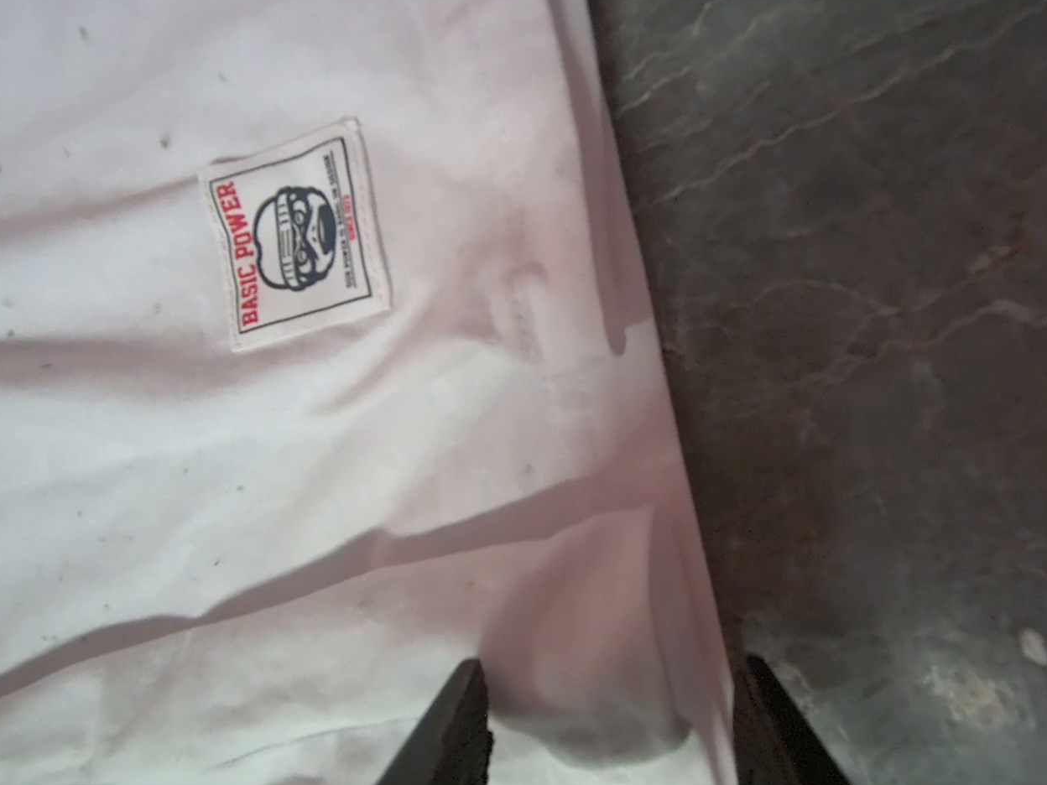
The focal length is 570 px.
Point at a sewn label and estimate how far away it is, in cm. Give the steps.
Pixel: (290, 199)
Opposite edges: (279, 147), (313, 328)
Span in pixels = √((313 - 279)² + (328 - 147)²) = 184 px
Actual span ≈ 3.6 cm
Distance from the camera = focal length × actual span / span in pixels = 570 × 3.6 / 184 = 11.2 cm
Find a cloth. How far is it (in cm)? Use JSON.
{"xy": [168, 558], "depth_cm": 12.9}
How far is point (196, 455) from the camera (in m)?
0.125
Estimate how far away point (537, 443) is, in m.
0.115
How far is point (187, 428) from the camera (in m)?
0.123
